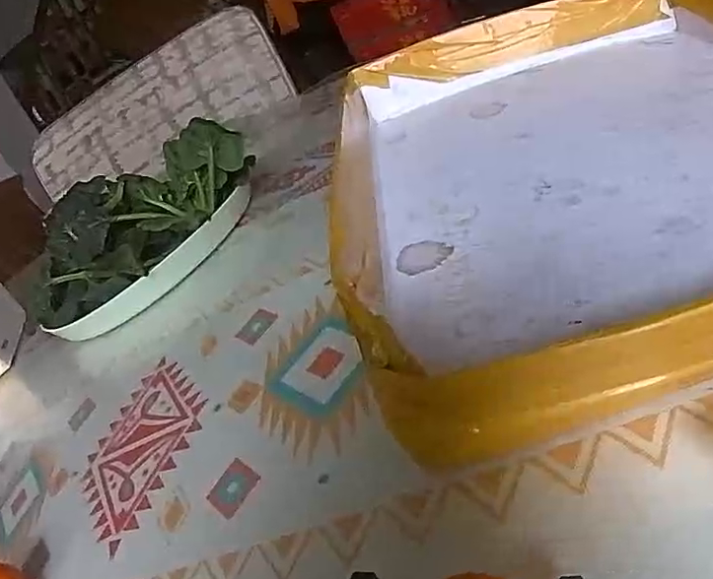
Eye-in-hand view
Depth-wise, of the spot at <690, 17> and the spot at <151, 150>, the nearer is the spot at <690, 17>.
Depth-wise, of the spot at <351, 225> and the spot at <6, 507>, the nearer is the spot at <351, 225>.
Depth-wise, of the spot at <621, 366> and the spot at <486, 346>, the nearer is the spot at <621, 366>.
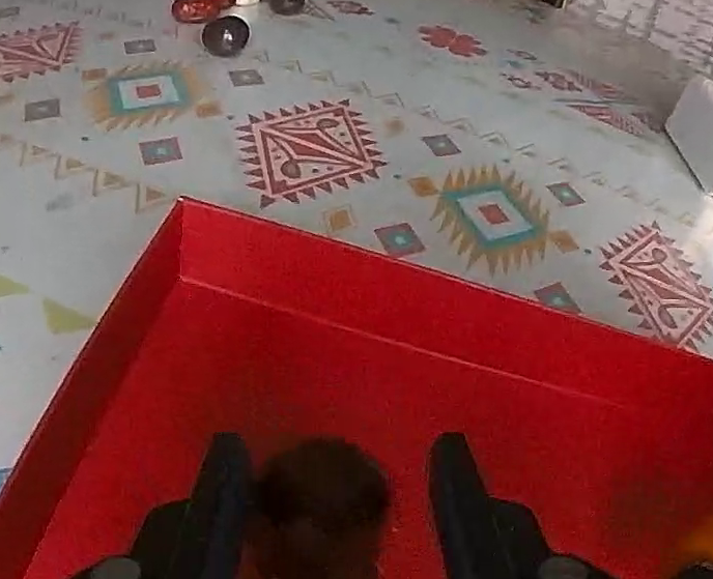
Depth-wise, of the spot at <456, 87> and the spot at <687, 359>, the nearer is the spot at <687, 359>.
Depth-wise, of the spot at <405, 151> and the spot at <419, 357>, the nearer is the spot at <419, 357>.
Depth-wise, of the spot at <699, 325> and the spot at <273, 108>, the nearer is the spot at <699, 325>.
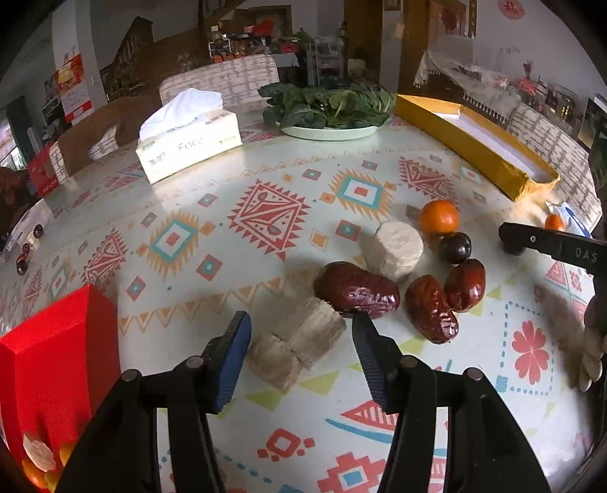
Depth-wise, of the spot at <287, 189> and the spot at <404, 227>, the nearer is the spot at <404, 227>.
Depth-wise, of the spot at <367, 65> and the spot at <436, 324>, the nearer is the spot at <436, 324>.
Depth-wise, of the spot at <184, 212> and the spot at <279, 370>, the nearer is the spot at <279, 370>.
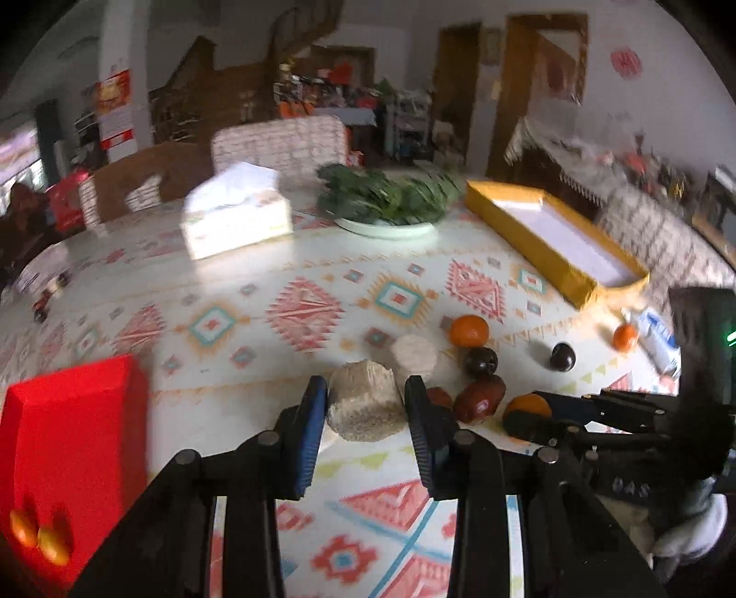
Depth-wise, of the spot at <589, 400> and the spot at <423, 452>, the nearer is the spot at <423, 452>.
Depth-wise, of the spot at <510, 471> and the spot at <515, 295>, the nearer is the spot at <510, 471>.
Depth-wise, of the spot at <378, 481> and the spot at <179, 154>, the nearer is the spot at <378, 481>.
